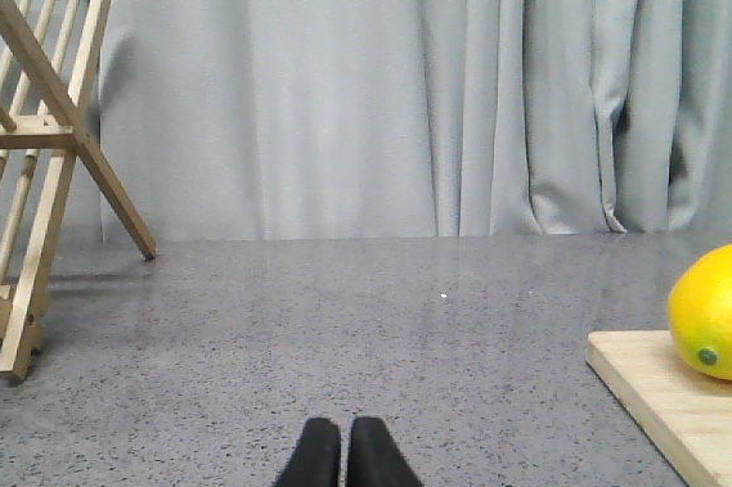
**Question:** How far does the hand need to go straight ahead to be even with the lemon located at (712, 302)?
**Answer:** Roughly 18.9 centimeters

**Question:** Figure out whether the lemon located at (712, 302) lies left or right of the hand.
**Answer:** Right

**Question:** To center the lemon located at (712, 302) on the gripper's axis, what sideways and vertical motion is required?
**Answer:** Right 18.2 centimeters and down 4.7 centimeters

